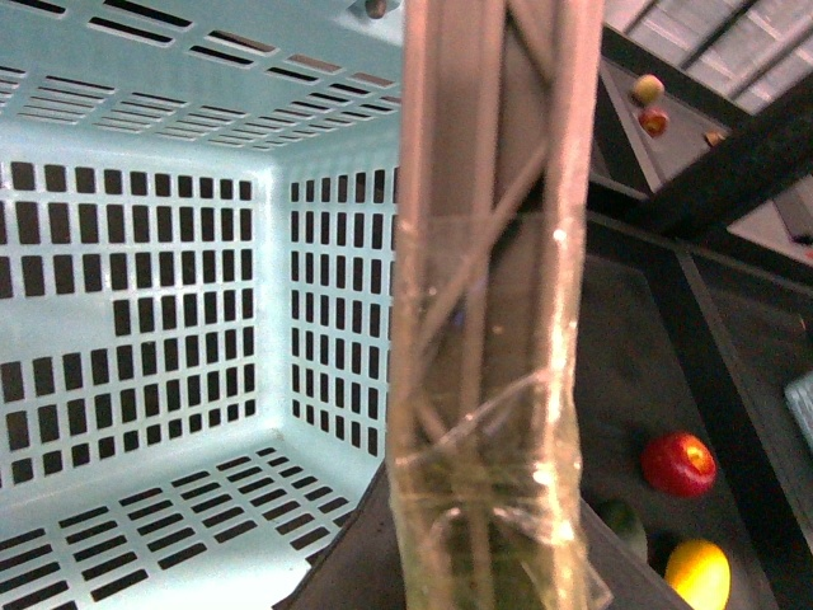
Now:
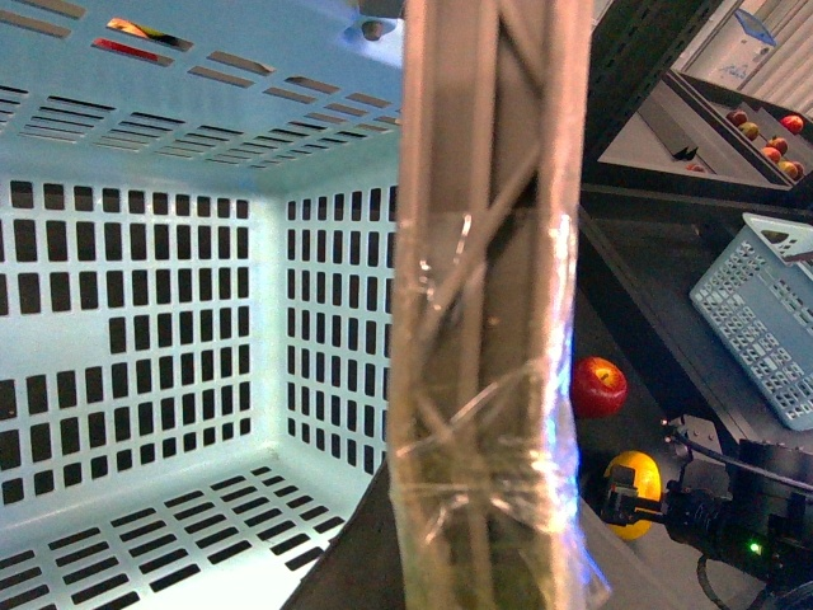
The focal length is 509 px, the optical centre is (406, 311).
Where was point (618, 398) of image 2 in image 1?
[703, 483]
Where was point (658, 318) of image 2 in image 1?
[757, 410]
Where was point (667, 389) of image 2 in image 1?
[748, 485]
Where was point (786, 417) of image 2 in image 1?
out of view
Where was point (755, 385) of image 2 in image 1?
out of view
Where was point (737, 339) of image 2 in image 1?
out of view
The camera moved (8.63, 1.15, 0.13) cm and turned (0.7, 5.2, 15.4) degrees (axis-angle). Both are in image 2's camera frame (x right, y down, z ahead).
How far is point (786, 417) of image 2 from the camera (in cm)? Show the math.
Same point in image 1: out of view, so can't triangulate
Estimated depth ≈ 90.5 cm
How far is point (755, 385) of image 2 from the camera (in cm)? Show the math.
Same point in image 1: out of view, so can't triangulate
Estimated depth ≈ 95.1 cm
